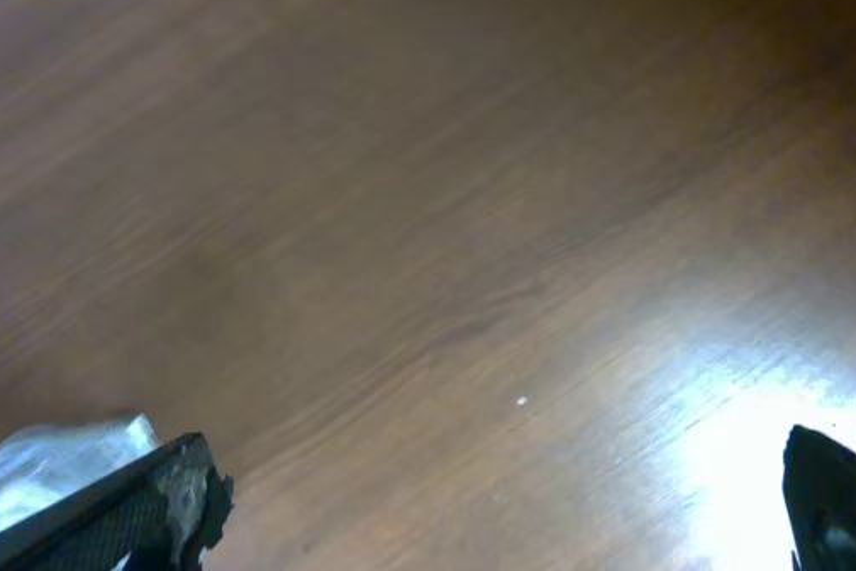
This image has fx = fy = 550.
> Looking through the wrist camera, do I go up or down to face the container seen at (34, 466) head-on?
down
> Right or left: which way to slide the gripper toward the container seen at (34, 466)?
left
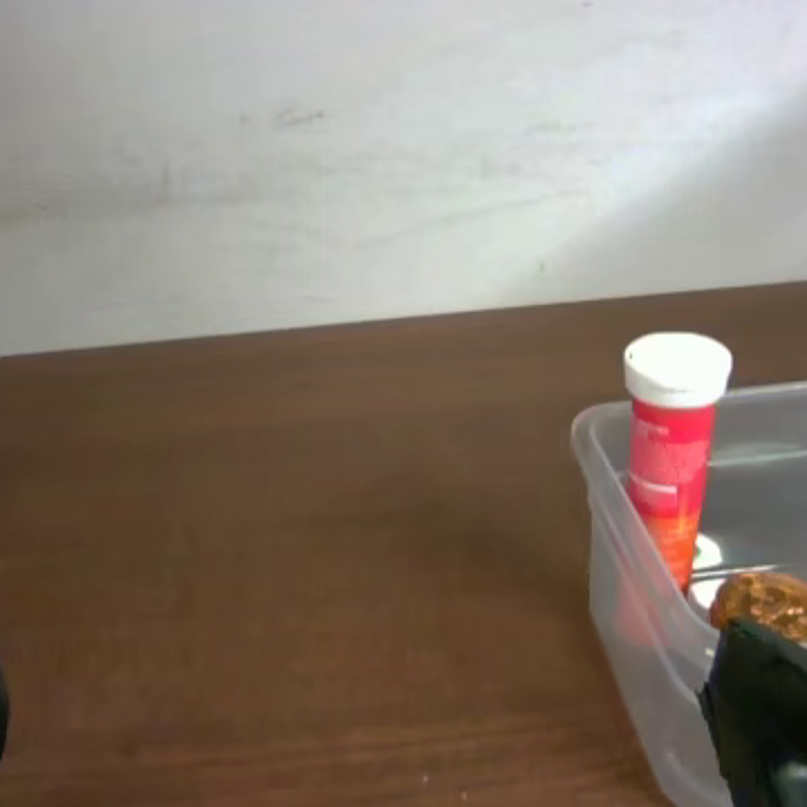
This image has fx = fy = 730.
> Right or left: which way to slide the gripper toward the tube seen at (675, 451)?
right
